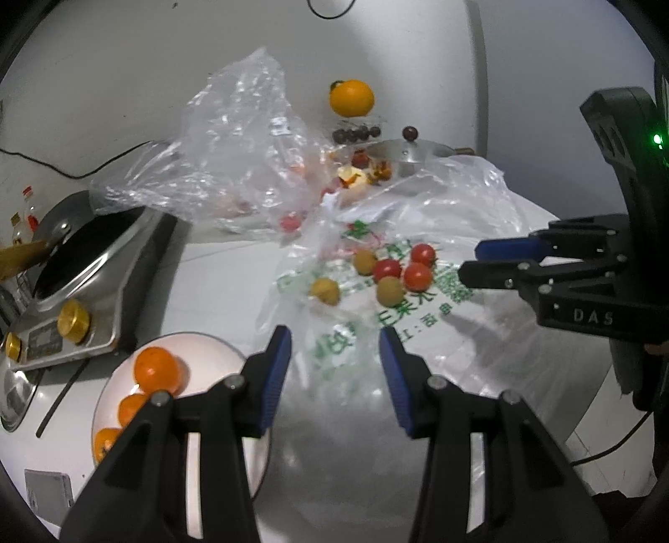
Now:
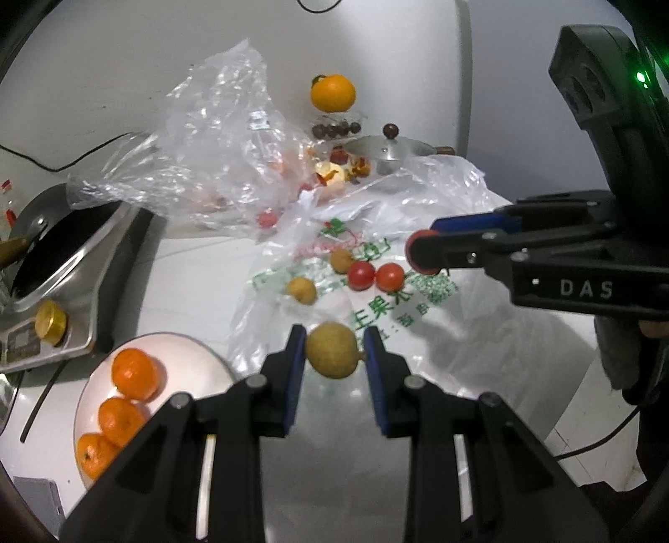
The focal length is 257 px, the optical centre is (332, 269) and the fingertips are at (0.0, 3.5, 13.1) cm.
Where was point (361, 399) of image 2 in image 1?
[382, 398]
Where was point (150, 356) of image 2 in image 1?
[173, 355]
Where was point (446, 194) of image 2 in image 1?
[467, 195]
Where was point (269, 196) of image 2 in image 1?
[292, 199]
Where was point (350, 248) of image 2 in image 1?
[373, 250]
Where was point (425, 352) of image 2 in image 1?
[448, 351]
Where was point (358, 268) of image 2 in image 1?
[381, 269]
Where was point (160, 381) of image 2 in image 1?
[183, 379]
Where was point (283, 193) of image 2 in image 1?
[306, 196]
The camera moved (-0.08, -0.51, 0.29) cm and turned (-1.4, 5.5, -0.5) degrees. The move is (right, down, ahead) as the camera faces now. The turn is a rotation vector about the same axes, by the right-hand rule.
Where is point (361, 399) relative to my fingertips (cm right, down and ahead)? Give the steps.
Same point in image 1: (382, 398)
Lens distortion: too large to triangulate
Estimated depth ≈ 16.7 cm
Right of the camera ≈ 2.1 cm
Down from the camera ≈ 9.3 cm
Offset = (right, down, depth) − fingertips = (2.1, 9.3, 16.7) − (0.0, 3.5, 13.1) = (2.1, 5.8, 3.6) cm
If I closed now, would that point be between the fingertips? no
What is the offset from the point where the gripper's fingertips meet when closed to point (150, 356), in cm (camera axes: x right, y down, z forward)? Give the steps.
Same point in image 1: (173, 355)
Lens distortion: too large to triangulate
Estimated depth ≈ 17.2 cm
Right of the camera ≈ -15.9 cm
Down from the camera ≈ 7.6 cm
Offset = (right, down, depth) − fingertips = (-15.9, 7.6, 17.2) − (0.0, 3.5, 13.1) = (-15.9, 4.1, 4.1) cm
If I closed now, would that point be between the fingertips? no
